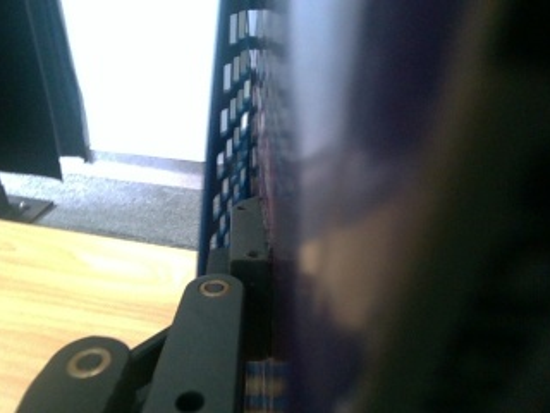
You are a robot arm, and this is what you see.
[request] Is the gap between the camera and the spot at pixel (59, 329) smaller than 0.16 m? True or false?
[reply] False.
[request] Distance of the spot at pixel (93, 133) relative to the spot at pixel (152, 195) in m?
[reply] About 0.470 m.
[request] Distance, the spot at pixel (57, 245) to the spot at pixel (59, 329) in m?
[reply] About 0.114 m.
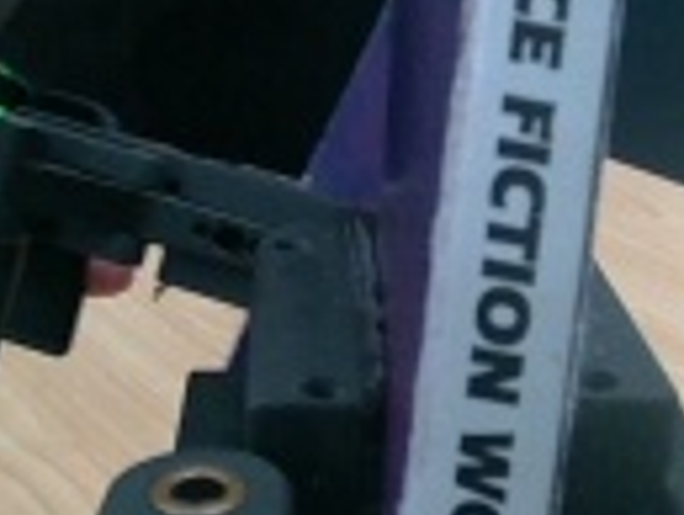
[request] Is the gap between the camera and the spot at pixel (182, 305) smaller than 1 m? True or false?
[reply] True.
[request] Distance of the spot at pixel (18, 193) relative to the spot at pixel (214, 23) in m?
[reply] About 1.236 m.
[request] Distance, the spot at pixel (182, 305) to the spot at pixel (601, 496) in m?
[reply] About 0.462 m.
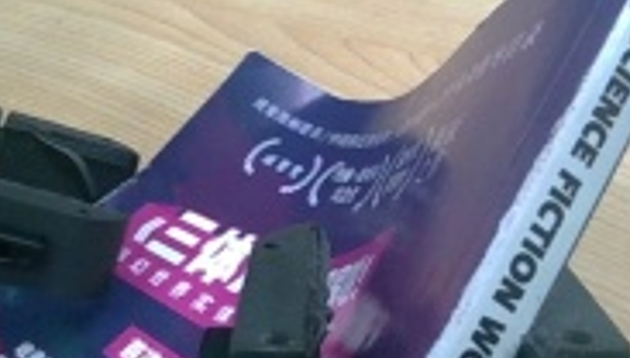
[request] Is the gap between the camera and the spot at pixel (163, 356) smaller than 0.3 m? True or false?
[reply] True.
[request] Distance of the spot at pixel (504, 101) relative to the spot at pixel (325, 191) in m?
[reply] About 0.102 m.
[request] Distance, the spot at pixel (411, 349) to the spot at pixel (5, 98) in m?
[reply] About 0.282 m.
